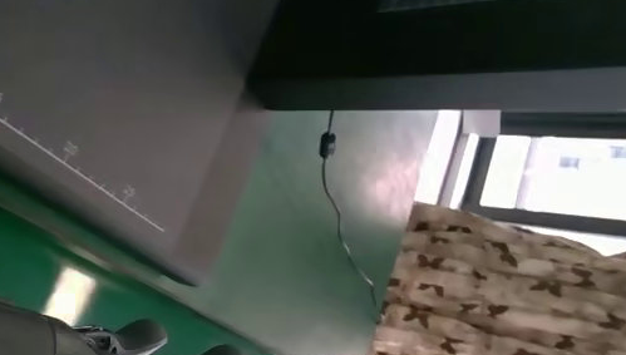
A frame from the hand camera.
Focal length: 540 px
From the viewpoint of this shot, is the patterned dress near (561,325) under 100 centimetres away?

yes

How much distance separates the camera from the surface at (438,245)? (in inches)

Close to 34.0 inches.

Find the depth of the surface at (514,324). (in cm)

80.3 centimetres, roughly.

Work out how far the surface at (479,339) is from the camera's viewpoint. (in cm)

It's about 81.7 centimetres away.

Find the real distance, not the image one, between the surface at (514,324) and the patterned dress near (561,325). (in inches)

Looks like 2.2 inches.

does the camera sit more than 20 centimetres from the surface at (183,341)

yes

